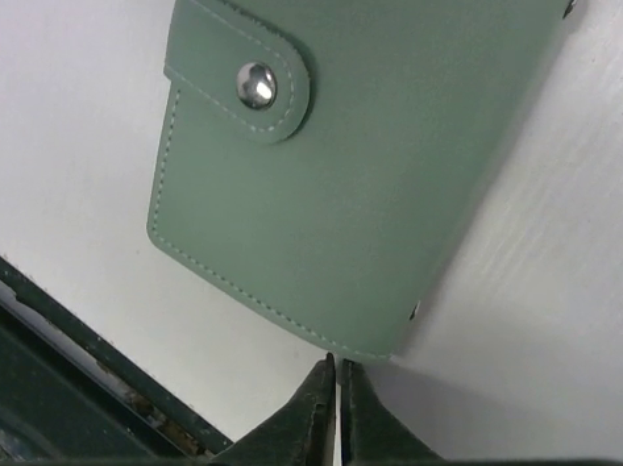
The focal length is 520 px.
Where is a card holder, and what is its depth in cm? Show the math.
Position in the image: (337, 119)
Opposite edges: (168, 34), (480, 182)
Apparent size = √((480 − 168)² + (182 − 34)²) = 345 px
True size ≈ 7.6 cm
Distance from the camera = focal length × true size ÷ apparent size = 520 × 7.6 ÷ 345 = 11.5 cm
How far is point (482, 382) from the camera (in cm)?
13.7
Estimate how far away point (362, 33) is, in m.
0.101
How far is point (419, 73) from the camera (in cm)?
10.1
